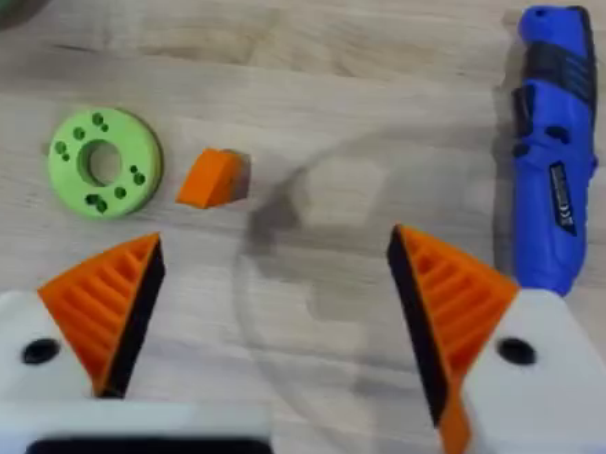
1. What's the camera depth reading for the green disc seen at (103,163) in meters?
Maybe 0.406 m.
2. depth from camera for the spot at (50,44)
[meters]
Maybe 0.403 m.
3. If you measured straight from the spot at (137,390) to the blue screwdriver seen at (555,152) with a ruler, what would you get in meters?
About 0.374 m.
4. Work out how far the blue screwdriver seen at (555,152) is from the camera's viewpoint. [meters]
Roughly 0.358 m.
